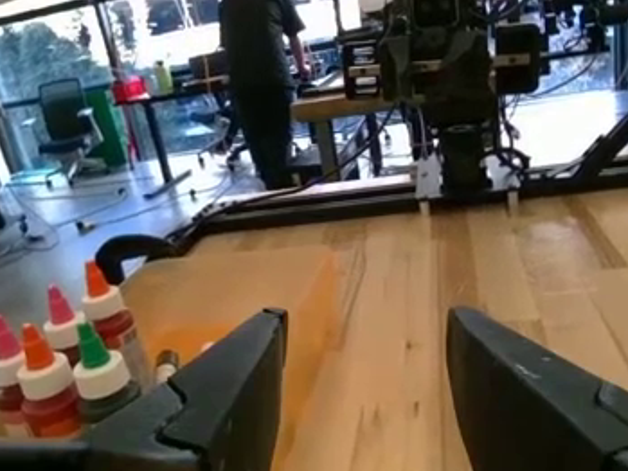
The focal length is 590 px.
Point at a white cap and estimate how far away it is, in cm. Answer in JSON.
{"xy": [101, 382], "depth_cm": 30.6}
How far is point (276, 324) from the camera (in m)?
0.098
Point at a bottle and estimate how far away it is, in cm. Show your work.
Location: (45, 373)
Endpoints: (20, 384), (72, 377)
Apparent size = √((72 - 20)² + (384 - 377)²) = 52 px
True size ≈ 2.7 cm
Depth = focal length × true size / apparent size = 590 × 2.7 / 52 = 30.6 cm
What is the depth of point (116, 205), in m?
4.423
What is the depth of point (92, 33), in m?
4.681
